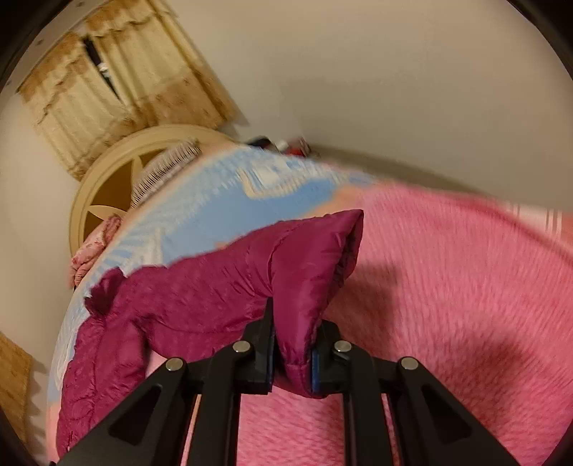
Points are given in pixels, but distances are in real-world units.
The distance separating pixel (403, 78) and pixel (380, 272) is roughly 44 in.
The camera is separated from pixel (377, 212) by 11 in.
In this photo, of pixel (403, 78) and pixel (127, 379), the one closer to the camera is pixel (127, 379).
